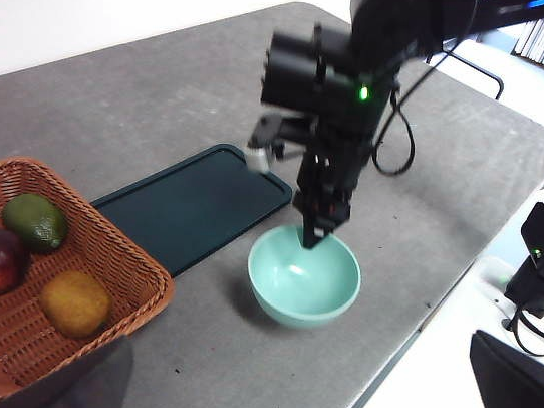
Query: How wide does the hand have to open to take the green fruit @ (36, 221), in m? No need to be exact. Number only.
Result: 0.05
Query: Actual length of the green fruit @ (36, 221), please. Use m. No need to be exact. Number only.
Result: 0.07
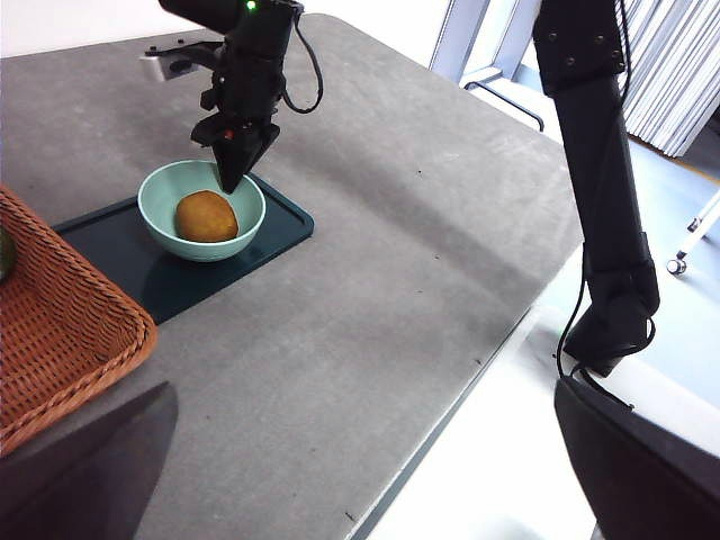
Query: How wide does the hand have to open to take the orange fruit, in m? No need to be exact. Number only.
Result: 0.06
